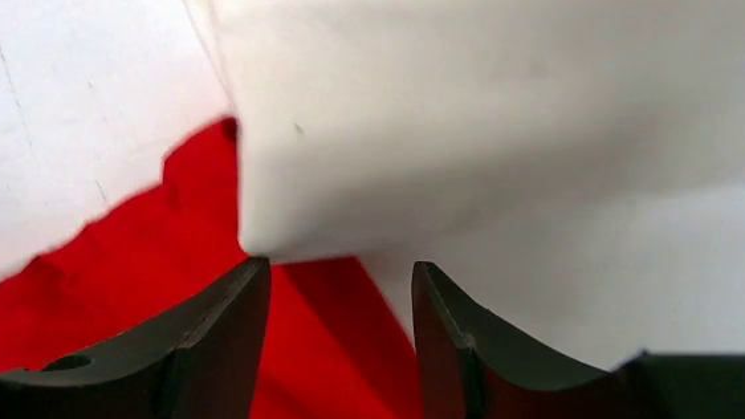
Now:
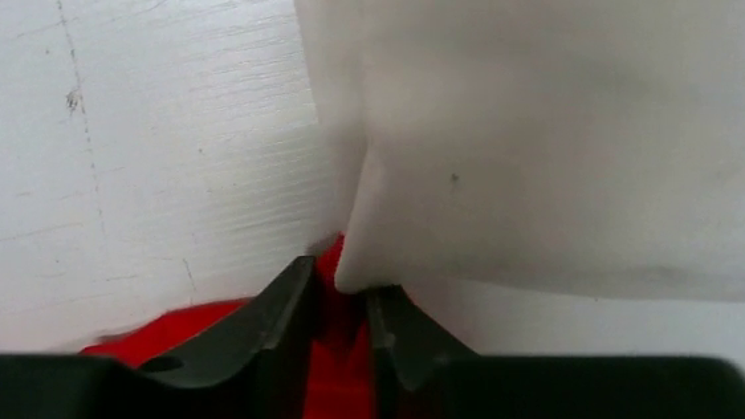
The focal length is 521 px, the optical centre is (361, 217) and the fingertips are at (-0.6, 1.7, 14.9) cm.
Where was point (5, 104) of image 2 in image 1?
out of view
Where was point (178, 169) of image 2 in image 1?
[78, 101]
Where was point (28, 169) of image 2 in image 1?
out of view
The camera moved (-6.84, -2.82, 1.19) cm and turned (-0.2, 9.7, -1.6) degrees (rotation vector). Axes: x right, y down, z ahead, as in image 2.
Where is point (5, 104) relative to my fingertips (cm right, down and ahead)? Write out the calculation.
Match in image 1: out of view, so can't triangulate
Depth by eye ≈ 13.2 cm
Right of the camera = (x − centre x) × depth / focal length = (5 − 361) × 13.2 / 521 = -9.0 cm
Down from the camera = (y − centre y) × depth / focal length = (104 − 217) × 13.2 / 521 = -2.9 cm
From the fingertips = (right, down, depth) − fingertips = (-9.0, -2.9, 13.2) − (-0.6, 1.7, 14.9) = (-8.4, -4.6, -1.7) cm
Between the fingers? no
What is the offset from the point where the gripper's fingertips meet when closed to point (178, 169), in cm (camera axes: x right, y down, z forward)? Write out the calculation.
Match in image 1: (78, 101)
Lens distortion: small
Corrected for the turn = (78, 101) rotated by (0.2, -9.7, 1.6) degrees = (-45, 75)
Shift in x = -45 − 178 = -223 px
Pixels from centre = -45 − 361 = -406 px
Depth = (focal length × move right − pixels from centre × move ahead) / shift = (521 × (-6.84) − (-406) × 1.19) / (-223) = (-3563.64 − (-483.14)) / (-223) = -3080.5 / (-223) = 13.8 cm
Right of the camera = (x − centre x) × depth / focal length = (178 − 361) × 13.8 / 521 = -4.8 cm
Down from the camera = (y − centre y) × depth / focal length = (169 − 217) × 13.8 / 521 = -1.3 cm
From the fingertips = (right, down, depth) − fingertips = (-4.8, -1.3, 13.8) − (-0.6, 1.7, 14.9) = (-4.2, -3.0, -1.1) cm
Between the fingers? no
